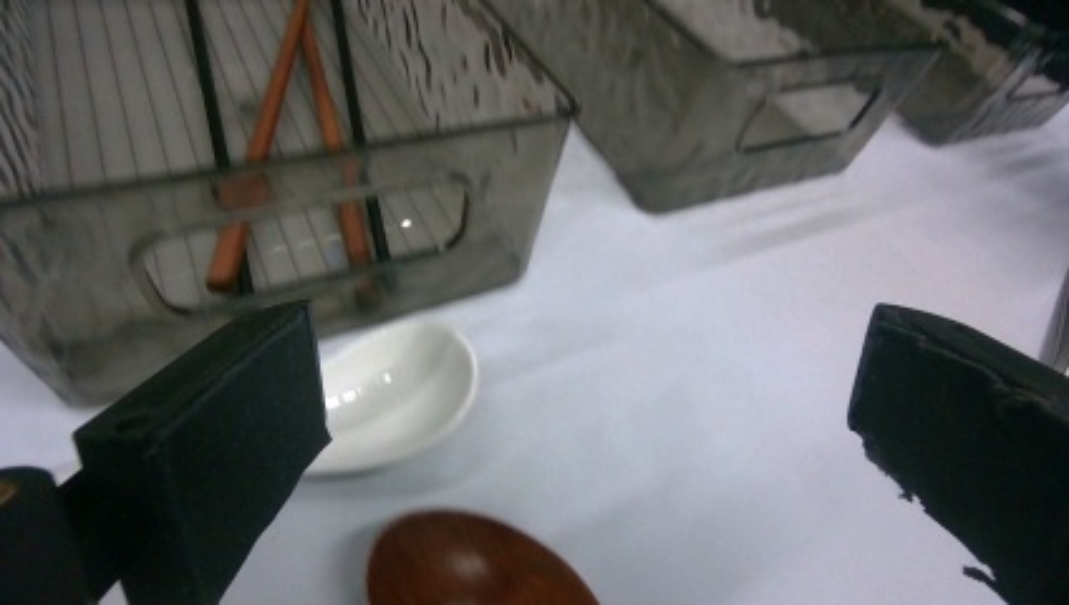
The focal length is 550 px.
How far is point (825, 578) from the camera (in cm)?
16.7
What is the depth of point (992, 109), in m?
0.344
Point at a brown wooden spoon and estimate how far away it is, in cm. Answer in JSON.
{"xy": [475, 565], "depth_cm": 13.4}
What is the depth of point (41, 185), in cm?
19.5
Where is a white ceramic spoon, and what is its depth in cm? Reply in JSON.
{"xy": [394, 391], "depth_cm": 16.3}
